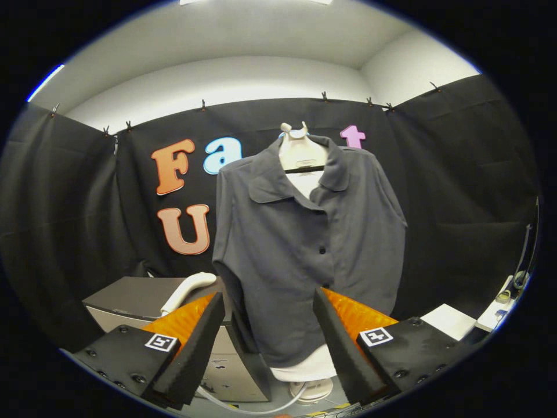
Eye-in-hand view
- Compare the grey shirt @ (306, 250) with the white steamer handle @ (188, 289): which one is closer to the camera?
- the grey shirt
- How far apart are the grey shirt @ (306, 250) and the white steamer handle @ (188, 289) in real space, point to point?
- 15.6 inches
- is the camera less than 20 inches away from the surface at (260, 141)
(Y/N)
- N
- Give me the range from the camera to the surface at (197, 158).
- 38.6 inches
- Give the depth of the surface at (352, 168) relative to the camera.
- 16.7 inches
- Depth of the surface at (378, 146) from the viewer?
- 43.1 inches
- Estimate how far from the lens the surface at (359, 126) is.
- 42.5 inches
